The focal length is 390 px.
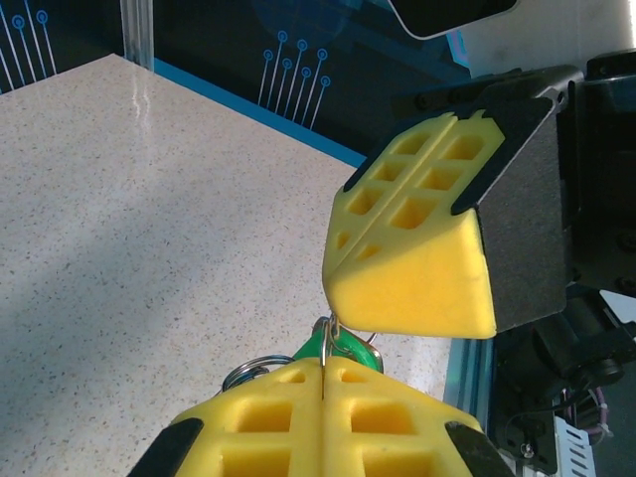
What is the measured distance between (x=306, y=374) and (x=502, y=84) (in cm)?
9.6

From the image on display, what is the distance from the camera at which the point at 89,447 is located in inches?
11.84

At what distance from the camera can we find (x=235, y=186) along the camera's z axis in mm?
548

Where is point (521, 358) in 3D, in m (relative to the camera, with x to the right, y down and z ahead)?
(0.220, 0.130, 0.415)

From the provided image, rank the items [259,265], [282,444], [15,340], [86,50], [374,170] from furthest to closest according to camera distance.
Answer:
1. [86,50]
2. [259,265]
3. [15,340]
4. [374,170]
5. [282,444]

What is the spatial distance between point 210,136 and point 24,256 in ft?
1.021

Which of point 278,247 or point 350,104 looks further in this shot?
point 350,104

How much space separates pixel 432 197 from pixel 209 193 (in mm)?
468

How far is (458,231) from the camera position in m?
0.083

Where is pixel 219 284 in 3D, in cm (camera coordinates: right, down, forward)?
(-11.1, 5.3, 43.4)

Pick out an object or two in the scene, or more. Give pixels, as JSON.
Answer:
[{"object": "thin wire", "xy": [325, 333]}, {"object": "key", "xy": [348, 350]}]

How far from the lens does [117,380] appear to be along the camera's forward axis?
1.112 ft

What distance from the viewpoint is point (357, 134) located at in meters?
0.692

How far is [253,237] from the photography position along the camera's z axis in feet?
1.623

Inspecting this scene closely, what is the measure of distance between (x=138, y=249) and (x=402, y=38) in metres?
0.471

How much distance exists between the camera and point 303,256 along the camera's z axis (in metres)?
0.495

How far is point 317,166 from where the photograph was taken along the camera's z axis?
635mm

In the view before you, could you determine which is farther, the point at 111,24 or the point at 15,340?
the point at 111,24
